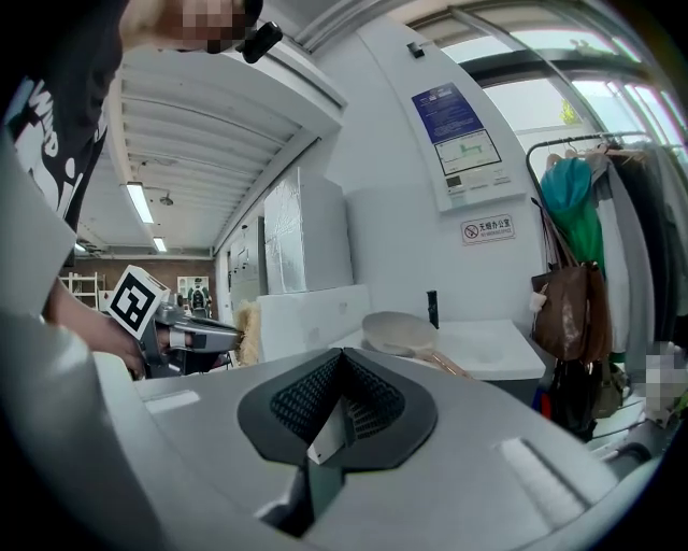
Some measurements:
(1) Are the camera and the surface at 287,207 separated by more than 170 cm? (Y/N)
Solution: N
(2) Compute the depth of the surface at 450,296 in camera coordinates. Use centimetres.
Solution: 71.0 cm, roughly.
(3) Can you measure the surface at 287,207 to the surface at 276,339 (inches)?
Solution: My estimate is 27.6 in.
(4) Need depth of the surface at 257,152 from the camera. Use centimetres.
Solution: It's 156.2 cm away.
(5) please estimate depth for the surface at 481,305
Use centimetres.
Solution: It's 61.7 cm away.
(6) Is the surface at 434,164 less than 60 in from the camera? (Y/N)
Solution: Y
